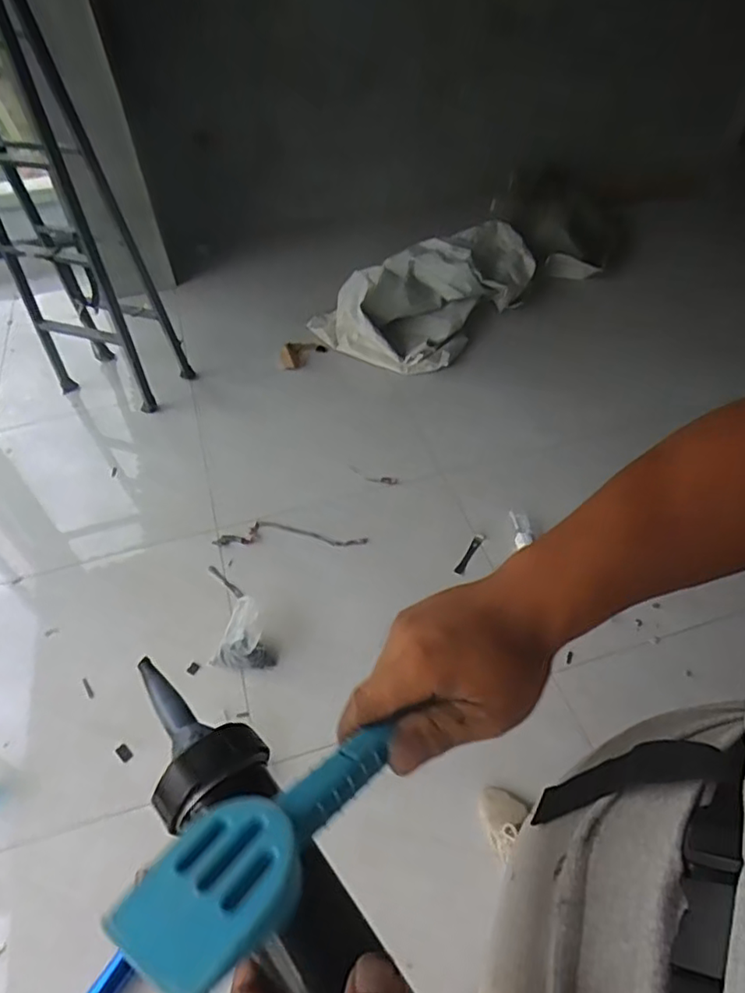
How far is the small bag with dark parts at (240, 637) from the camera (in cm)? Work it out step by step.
Opposite edges: (244, 595), (244, 670)
Real size across the view ≈ 19.9 cm
Size in the image = 670 − 595 = 75 px
Focal length ≈ 600 px
Depth = focal length × real size / size in the image = 600 × 19.9 / 75 = 159.2 cm
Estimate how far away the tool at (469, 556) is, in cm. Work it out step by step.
Opposite edges: (481, 535), (457, 574)
Real size across the view ≈ 14.5 cm
Size in the image = √((481 − 457)² + (574 − 535)²) = 46 px
Depth = focal length × real size / size in the image = 600 × 14.5 / 46 = 189.1 cm
